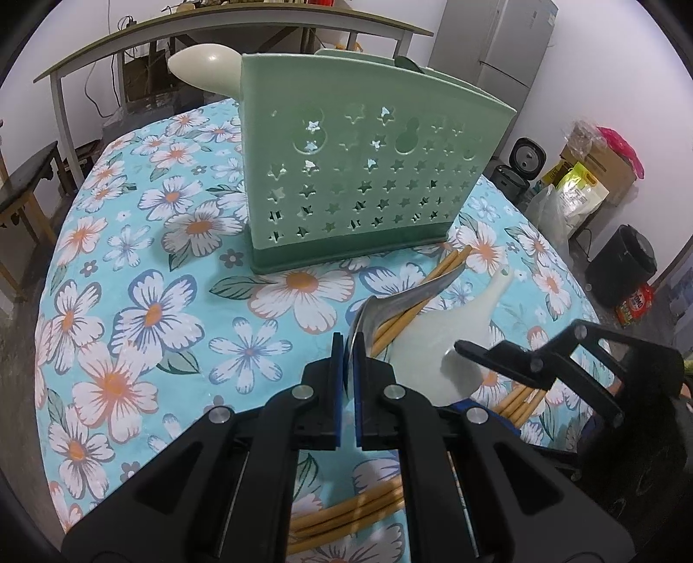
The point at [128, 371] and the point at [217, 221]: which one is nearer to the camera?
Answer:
the point at [128, 371]
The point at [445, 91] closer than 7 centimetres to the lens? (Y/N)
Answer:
N
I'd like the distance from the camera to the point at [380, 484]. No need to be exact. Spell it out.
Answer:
eleven centimetres
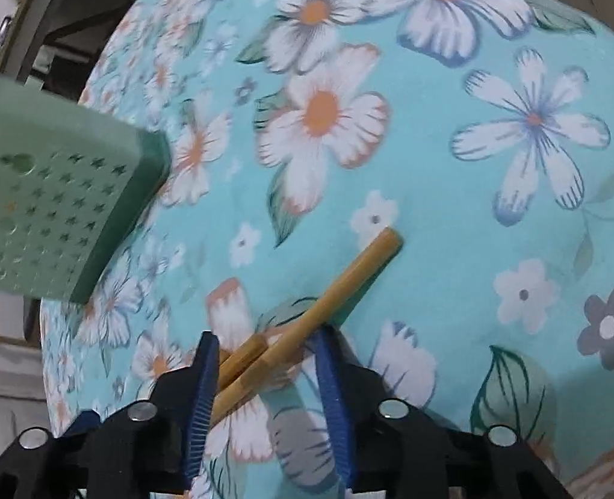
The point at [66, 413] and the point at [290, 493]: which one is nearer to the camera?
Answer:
the point at [290, 493]
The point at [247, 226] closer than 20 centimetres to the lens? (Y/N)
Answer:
Y
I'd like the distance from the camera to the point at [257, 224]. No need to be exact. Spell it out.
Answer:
fifteen centimetres
